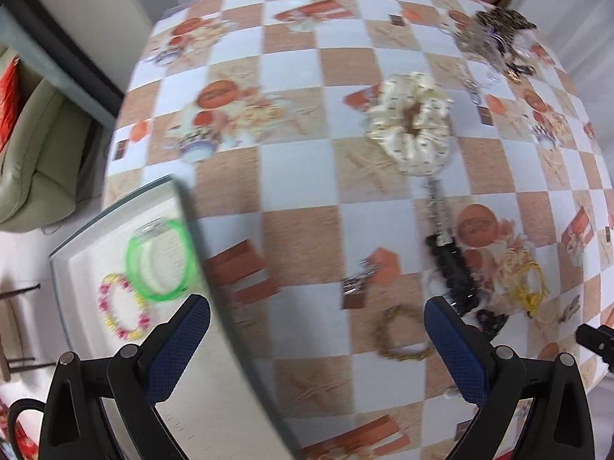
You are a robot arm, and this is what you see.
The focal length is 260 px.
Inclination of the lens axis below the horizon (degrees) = 81
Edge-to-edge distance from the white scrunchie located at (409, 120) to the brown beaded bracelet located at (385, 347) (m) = 0.116
